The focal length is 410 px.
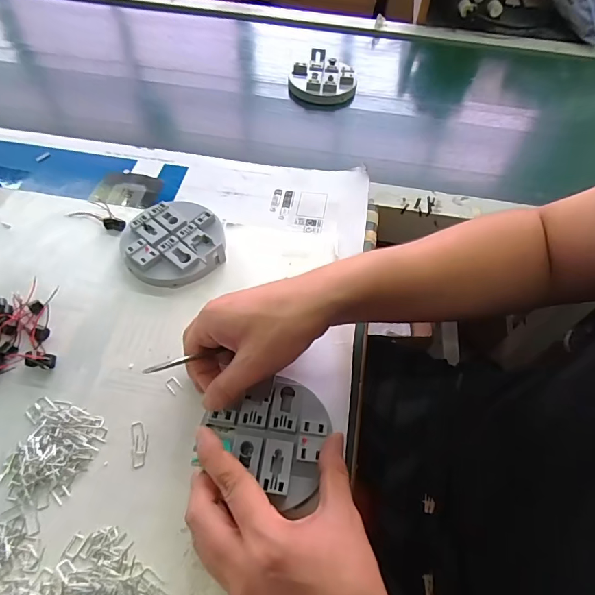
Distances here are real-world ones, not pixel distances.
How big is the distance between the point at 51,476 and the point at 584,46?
98.0 cm

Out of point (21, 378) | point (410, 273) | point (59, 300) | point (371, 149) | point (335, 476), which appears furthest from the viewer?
point (371, 149)

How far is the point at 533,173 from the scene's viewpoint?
1314 millimetres

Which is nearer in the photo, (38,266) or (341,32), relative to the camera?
(38,266)

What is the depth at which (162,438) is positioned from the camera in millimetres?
328

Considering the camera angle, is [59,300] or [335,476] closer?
[335,476]

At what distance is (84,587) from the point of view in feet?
0.888

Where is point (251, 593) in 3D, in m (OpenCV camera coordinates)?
(-0.025, 0.161, 0.223)

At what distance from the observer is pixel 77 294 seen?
39.4 cm

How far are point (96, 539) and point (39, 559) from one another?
0.037 meters

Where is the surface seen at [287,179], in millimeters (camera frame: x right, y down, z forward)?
(-12, -142, 495)

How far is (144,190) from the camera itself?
0.477m

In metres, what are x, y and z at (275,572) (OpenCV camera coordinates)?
(-0.012, 0.148, 0.221)

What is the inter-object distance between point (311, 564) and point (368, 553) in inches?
1.66

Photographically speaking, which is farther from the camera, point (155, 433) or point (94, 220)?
point (94, 220)

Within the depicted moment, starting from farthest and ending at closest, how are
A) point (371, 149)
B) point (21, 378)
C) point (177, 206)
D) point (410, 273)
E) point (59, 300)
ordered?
point (371, 149) > point (177, 206) > point (59, 300) > point (21, 378) > point (410, 273)

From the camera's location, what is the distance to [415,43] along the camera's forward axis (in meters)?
0.720

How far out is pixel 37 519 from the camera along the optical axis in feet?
0.960

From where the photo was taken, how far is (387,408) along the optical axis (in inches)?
20.47

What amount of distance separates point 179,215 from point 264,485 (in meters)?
0.280

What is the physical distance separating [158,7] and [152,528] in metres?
0.870

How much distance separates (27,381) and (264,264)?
9.29 inches

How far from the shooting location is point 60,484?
0.998ft
